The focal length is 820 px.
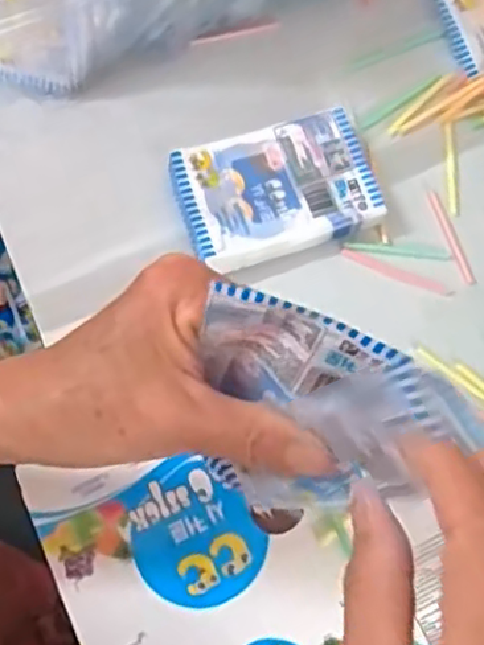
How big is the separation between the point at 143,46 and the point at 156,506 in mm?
255

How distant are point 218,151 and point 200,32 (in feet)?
0.27

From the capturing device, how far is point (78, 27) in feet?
1.39

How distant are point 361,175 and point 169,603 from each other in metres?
0.24

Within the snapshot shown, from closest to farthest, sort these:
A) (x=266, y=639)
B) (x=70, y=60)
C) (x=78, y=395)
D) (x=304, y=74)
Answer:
(x=78, y=395)
(x=266, y=639)
(x=70, y=60)
(x=304, y=74)

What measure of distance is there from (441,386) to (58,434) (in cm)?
12.9

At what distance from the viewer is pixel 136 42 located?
45.4 cm

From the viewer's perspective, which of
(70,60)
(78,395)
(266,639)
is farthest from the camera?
(70,60)

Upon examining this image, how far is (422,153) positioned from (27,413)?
29.4cm

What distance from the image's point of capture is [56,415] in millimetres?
283

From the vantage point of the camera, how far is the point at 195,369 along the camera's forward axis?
28.2 centimetres

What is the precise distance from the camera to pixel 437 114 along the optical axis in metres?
0.48

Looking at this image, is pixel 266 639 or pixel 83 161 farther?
pixel 83 161

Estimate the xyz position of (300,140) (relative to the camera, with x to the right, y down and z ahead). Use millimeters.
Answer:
(33, -103, 456)

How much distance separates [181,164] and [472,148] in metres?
0.17

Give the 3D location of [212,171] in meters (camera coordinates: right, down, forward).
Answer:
(-0.017, -0.084, 0.446)

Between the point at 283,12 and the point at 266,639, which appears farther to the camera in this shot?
the point at 283,12

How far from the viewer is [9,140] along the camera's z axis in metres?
0.46

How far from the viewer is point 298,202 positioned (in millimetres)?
448

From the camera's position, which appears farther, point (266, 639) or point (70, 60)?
point (70, 60)

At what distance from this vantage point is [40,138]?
1.520 ft

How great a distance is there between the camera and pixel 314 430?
28.2 centimetres

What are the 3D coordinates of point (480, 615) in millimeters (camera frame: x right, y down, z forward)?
(53, 65, 189)
